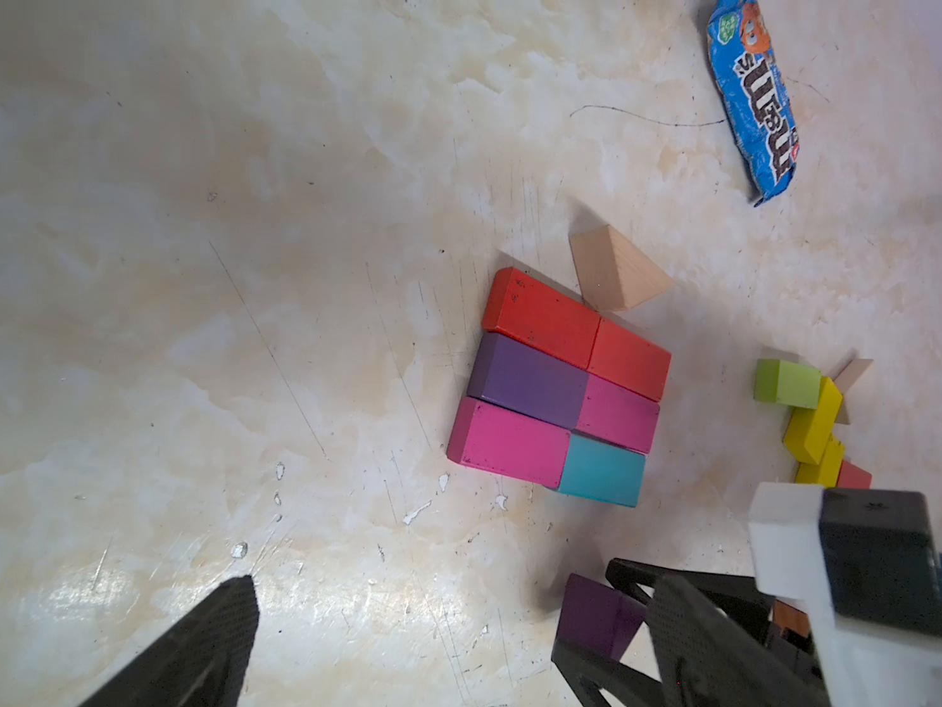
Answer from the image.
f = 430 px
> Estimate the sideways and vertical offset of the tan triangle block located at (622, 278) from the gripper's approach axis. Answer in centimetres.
right by 8.6 cm, then up by 2.9 cm
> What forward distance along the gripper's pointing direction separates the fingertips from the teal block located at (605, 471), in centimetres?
12.0 cm
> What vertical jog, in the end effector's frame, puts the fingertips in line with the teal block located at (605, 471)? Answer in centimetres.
down by 6.5 cm
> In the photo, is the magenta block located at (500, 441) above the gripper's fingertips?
yes
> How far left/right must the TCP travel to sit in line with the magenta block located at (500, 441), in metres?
right by 0.025 m
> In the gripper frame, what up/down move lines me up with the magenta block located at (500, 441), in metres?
down by 0.032 m
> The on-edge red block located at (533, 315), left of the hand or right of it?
right
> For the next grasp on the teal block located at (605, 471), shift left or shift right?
right
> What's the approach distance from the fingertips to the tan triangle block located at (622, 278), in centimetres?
14.4 cm
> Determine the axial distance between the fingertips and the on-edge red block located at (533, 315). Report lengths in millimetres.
131 mm
